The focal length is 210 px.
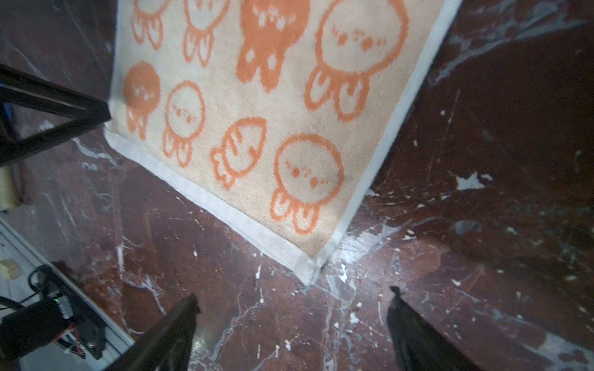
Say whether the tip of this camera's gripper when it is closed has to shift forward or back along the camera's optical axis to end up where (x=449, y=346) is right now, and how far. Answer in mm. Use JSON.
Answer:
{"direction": "back", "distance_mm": 30}

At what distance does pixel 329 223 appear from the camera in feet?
0.480

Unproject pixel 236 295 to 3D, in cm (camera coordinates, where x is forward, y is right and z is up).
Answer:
(19.6, -4.9, -9.5)

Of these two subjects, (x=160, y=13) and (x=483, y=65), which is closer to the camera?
(x=483, y=65)

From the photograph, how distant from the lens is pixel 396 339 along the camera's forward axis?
8.6cm

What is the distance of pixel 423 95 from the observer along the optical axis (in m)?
0.114

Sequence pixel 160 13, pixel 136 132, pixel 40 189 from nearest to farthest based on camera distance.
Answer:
pixel 160 13
pixel 136 132
pixel 40 189

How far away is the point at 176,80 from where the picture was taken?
0.185 metres

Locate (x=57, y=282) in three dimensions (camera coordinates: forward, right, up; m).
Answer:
(0.359, -0.398, -0.154)

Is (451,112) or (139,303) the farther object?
(139,303)

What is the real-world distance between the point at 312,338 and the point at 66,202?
0.391 meters

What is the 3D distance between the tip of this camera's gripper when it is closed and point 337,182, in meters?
0.077

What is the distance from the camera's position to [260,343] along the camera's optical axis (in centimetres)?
19.3

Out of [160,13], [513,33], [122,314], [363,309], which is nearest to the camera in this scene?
[513,33]

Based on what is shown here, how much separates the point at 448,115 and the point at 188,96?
0.189 m

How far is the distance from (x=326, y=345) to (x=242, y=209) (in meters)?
0.120

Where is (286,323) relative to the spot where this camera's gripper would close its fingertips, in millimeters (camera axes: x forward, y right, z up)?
(83, -2, -58)

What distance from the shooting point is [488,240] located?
0.112m

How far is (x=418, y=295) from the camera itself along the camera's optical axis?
13.0cm

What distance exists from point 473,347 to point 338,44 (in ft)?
0.610

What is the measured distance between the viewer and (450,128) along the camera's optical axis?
0.365 feet

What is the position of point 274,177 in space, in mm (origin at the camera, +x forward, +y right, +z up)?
(158, -11, 6)

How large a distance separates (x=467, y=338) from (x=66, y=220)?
493mm

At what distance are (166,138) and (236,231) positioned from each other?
0.109 m

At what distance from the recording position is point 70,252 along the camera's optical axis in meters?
0.337

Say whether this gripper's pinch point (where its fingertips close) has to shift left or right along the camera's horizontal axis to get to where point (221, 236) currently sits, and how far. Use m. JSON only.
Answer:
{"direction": "left", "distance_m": 0.060}

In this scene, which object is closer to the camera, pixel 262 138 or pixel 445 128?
pixel 445 128
